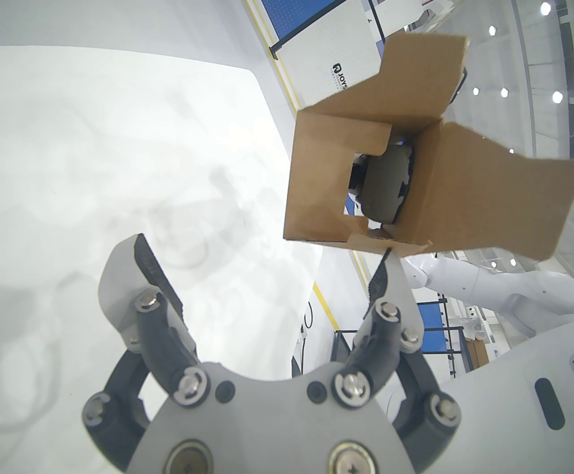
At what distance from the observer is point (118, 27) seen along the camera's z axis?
887mm

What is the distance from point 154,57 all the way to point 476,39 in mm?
6329

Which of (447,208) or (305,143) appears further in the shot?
(305,143)

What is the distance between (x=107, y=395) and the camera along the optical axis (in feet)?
0.21

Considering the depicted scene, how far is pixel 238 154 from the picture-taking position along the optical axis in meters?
0.43

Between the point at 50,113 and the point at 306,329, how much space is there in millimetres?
1865

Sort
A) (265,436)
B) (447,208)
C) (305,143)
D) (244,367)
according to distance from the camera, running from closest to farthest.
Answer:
1. (265,436)
2. (447,208)
3. (305,143)
4. (244,367)

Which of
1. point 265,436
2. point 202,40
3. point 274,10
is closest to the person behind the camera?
point 265,436

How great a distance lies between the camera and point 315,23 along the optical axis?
7.258ft

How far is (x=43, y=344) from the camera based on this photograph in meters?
0.15

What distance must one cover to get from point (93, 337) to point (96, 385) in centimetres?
4.2

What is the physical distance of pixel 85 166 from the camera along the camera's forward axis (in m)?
0.20

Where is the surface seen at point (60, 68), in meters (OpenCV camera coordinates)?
(-0.218, -0.176, 0.192)

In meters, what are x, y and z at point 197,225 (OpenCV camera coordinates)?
(-0.112, -0.023, 0.315)

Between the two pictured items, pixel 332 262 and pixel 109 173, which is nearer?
pixel 109 173

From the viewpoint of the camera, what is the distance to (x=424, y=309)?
316.0cm

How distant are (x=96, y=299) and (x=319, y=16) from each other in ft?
10.63

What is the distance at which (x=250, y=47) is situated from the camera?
202.8 cm

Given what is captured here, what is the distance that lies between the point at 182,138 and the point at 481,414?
62.2 centimetres

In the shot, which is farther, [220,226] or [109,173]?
[220,226]

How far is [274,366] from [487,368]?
37.9 cm

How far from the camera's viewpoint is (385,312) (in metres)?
0.08

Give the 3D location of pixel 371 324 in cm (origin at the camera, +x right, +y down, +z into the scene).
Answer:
(3.8, 3.2, 8.2)
